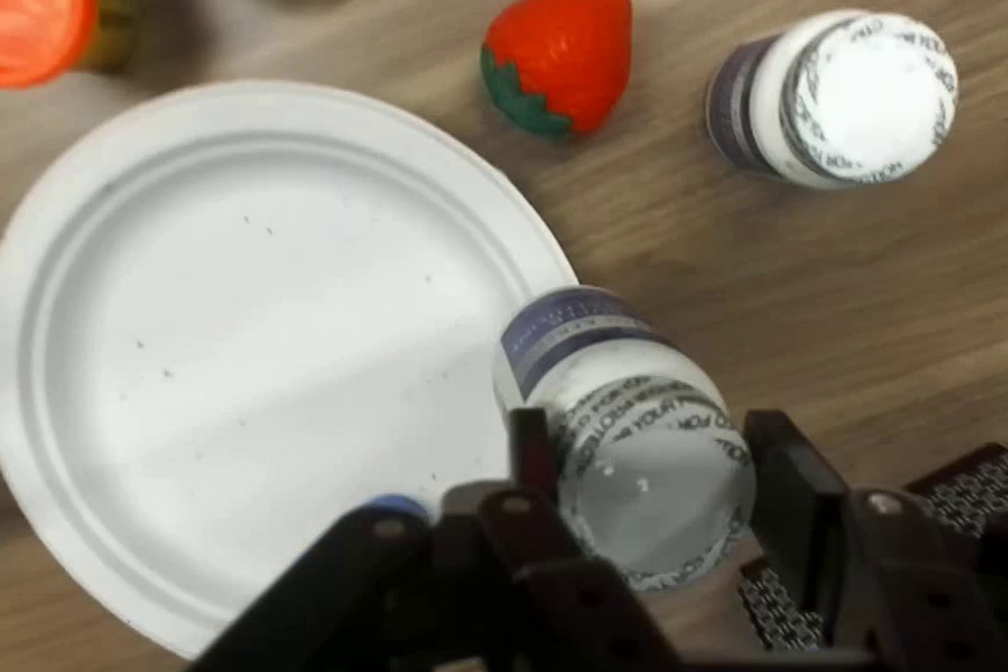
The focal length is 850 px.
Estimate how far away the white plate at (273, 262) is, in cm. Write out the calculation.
Physical span ≈ 21.0 cm
Edge pixels: (5, 474), (507, 180)
Span in the image = √((507 − 5)² + (474 − 180)²) = 582 px
Distance = focal length × physical span ÷ span in the image = 850 × 21.0 ÷ 582 = 30.7 cm
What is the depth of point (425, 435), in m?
0.32
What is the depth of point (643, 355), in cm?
17.4
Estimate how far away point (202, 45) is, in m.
0.28
